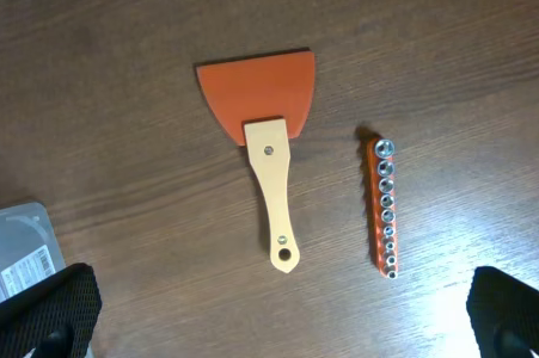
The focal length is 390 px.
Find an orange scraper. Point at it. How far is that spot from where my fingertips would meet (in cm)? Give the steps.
Where the fingertips would meet: pixel (278, 284), depth ~ 9.5 cm
Orange scraper: pixel (257, 88), depth ~ 32.3 cm
Ahead = object depth - fingertip depth = 32.3 - 9.5 = 22.8 cm
Right of the fingertips ~ -1.8 cm
Down from the fingertips ~ -7.9 cm
Distance = sqrt(ahead**2 + right**2 + down**2) = sqrt(22.8**2 + (-1.8)**2 + (-7.9)**2) = 24.2 cm
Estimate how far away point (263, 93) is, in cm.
32.3
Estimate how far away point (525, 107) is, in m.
0.339
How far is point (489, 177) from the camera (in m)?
0.342
